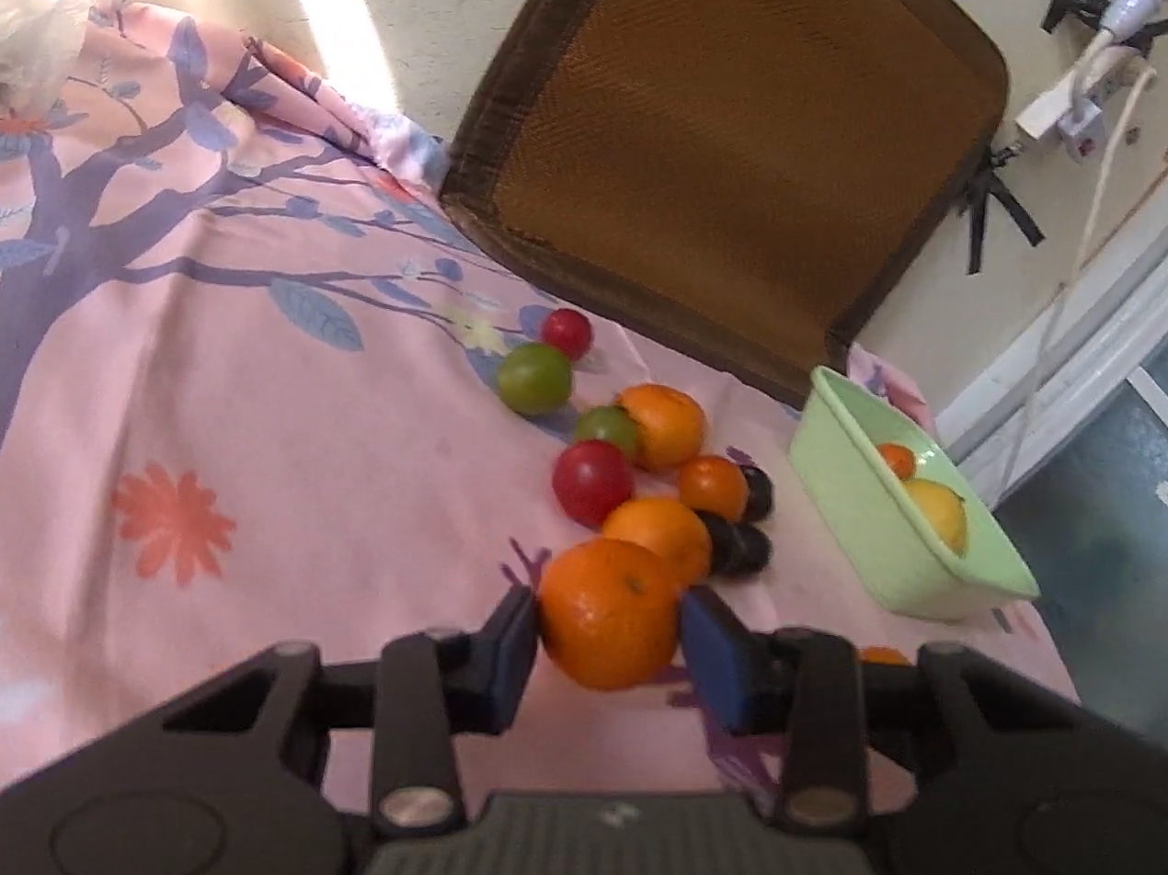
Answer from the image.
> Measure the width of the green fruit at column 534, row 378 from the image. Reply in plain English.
My estimate is 2.9 centimetres.
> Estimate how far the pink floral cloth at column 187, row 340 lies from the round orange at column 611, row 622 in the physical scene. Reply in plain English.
I get 15.0 centimetres.
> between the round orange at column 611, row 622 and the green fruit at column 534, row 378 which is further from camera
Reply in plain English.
The green fruit.
